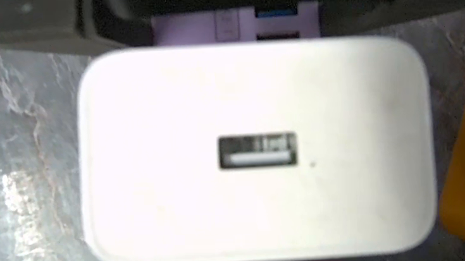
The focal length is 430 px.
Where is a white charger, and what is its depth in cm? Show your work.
Pixel: (258, 151)
Endpoints: (80, 162), (432, 143)
Size in the image = sqrt((432 - 80)^2 + (162 - 143)^2) = 353 px
Actual size: about 5.5 cm
Depth = focal length * actual size / size in the image = 430 * 5.5 / 353 = 6.7 cm
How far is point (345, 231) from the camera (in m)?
0.065
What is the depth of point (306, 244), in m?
0.064
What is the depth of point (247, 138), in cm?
6.6
